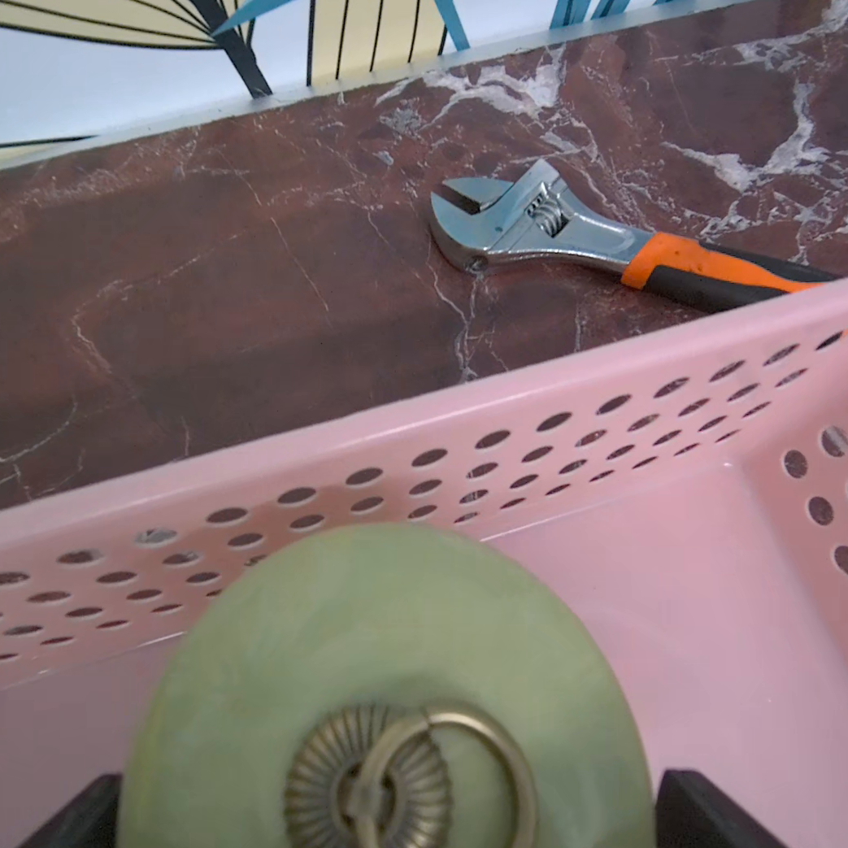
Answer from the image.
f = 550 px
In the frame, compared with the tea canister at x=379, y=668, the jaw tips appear lower.
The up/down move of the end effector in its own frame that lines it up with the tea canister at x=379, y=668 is 0.031 m up.
